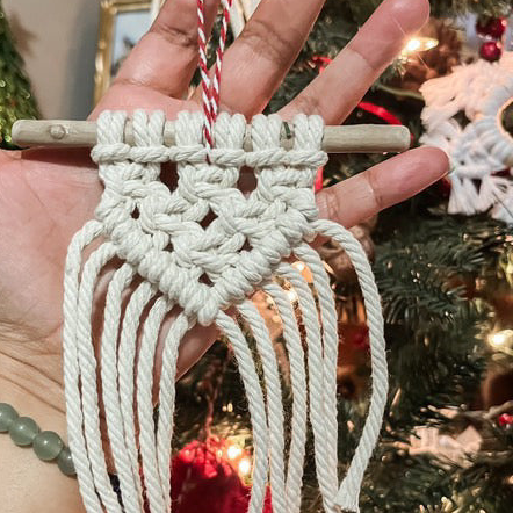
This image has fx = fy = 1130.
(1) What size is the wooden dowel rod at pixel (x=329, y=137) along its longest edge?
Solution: Approximately 12.6 cm
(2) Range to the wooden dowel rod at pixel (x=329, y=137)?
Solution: Approximately 35.6 cm
